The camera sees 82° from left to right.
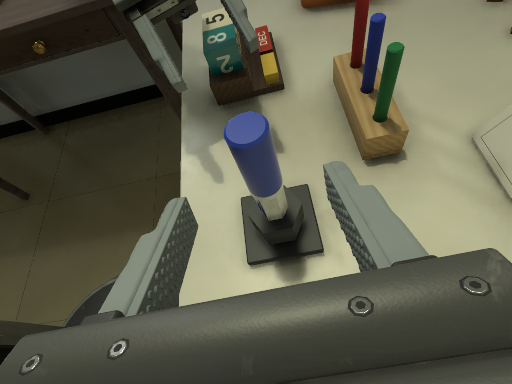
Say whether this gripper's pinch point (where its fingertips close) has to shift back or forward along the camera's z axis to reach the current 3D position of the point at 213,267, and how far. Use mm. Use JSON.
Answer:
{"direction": "forward", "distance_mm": 167}

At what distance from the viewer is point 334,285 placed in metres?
0.06

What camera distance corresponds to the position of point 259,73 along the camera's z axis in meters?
0.43

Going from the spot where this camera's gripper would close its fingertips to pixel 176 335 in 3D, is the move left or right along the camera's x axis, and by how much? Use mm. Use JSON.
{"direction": "left", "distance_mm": 17}

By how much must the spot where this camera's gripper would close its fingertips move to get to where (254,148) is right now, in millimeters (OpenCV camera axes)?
(-2, -29, 30)

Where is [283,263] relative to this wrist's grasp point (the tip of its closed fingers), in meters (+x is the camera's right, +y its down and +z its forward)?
(0.028, 0.072, 0.153)

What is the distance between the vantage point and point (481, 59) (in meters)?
0.38

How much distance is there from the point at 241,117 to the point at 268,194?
2.72 inches

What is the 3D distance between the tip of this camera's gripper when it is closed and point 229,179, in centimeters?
22.1

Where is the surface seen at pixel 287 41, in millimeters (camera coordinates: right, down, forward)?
(51, -244, 476)

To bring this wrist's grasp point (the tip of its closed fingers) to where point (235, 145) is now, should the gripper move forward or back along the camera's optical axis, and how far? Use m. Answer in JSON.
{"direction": "forward", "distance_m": 0.029}

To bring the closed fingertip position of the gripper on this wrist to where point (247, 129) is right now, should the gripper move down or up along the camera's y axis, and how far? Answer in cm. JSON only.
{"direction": "up", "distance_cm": 4.2}

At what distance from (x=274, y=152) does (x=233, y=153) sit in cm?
3.0

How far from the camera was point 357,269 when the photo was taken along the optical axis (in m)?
0.29

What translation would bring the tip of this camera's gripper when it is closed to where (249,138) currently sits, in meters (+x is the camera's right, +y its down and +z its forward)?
(-0.005, -0.035, 0.028)

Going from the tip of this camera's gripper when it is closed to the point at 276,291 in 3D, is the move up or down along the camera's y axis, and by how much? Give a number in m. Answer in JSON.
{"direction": "down", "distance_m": 0.019}

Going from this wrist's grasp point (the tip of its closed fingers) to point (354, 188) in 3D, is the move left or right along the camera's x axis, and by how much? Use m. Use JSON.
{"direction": "right", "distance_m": 0.038}

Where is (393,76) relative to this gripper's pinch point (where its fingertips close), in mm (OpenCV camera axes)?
(123, -107, 112)

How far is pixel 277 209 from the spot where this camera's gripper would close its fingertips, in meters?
0.12

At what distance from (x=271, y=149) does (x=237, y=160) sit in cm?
2.4
